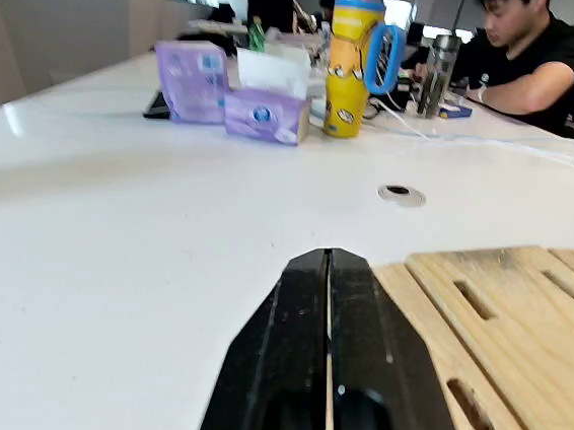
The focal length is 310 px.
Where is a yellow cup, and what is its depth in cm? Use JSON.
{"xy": [360, 28], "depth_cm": 45.7}
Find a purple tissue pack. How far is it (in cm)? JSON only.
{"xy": [193, 69], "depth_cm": 45.9}
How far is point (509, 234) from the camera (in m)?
0.34
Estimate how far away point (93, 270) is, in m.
0.20
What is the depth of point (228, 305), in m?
0.20
